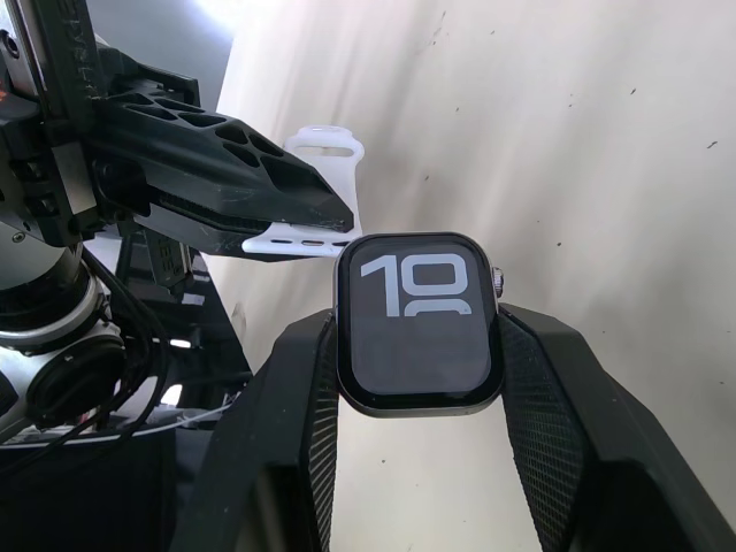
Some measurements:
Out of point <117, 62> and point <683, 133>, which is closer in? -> point <683, 133>
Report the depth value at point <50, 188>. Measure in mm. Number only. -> 123
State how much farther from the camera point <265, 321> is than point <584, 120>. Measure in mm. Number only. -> 191
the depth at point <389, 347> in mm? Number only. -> 94
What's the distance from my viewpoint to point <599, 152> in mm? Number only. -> 122
